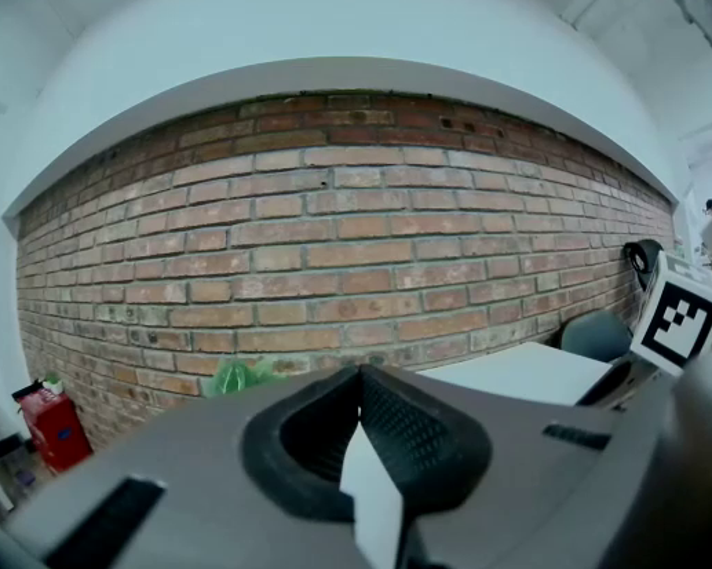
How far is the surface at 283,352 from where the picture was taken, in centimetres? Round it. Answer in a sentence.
In this image, the depth of the surface at 283,352 is roughly 43 centimetres.
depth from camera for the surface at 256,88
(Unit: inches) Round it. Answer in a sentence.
Along the camera's viewing axis, the surface at 256,88 is 13 inches out.
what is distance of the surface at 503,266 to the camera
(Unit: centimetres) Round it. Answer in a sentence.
Looking through the camera, the surface at 503,266 is about 46 centimetres away.
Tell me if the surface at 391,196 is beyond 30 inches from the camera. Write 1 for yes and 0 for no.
0
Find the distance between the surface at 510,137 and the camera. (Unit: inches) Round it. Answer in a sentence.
The camera sees the surface at 510,137 at a depth of 18 inches.
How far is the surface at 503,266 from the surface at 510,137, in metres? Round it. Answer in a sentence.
Going straight from the surface at 503,266 to the surface at 510,137 covers 0.42 metres.
